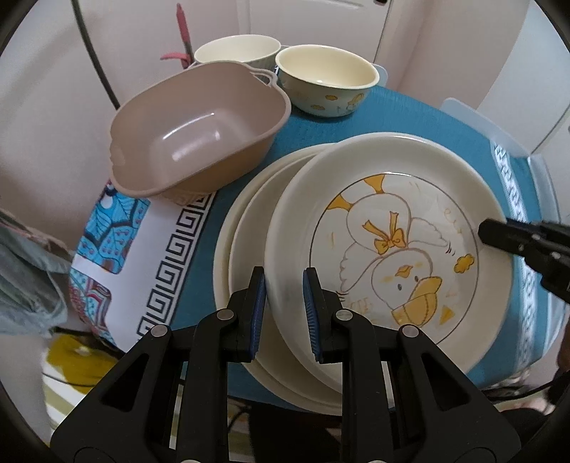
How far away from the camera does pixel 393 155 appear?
150mm

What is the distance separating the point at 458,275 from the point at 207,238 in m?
0.223

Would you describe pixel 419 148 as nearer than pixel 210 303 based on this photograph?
Yes

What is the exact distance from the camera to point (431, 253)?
5.69 inches

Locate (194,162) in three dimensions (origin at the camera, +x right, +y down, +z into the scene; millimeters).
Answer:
(-101, -69, 221)

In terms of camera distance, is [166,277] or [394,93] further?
[394,93]

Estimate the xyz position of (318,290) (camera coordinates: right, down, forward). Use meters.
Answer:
(0.015, 0.029, 0.094)

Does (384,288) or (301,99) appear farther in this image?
(301,99)

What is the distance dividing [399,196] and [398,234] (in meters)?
0.031

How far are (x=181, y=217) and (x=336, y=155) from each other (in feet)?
0.506

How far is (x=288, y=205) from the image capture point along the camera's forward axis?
0.415ft

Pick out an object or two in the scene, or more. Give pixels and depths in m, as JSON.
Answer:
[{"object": "cream duck plate", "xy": [388, 249], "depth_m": 0.151}, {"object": "beige plastic basin", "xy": [200, 135], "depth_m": 0.236}]

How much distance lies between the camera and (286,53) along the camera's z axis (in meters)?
0.222

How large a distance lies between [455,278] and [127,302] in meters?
0.296

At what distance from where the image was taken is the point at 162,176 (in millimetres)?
212

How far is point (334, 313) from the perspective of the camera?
3.01 inches

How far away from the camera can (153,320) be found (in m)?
0.159

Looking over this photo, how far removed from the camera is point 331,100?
0.719 ft
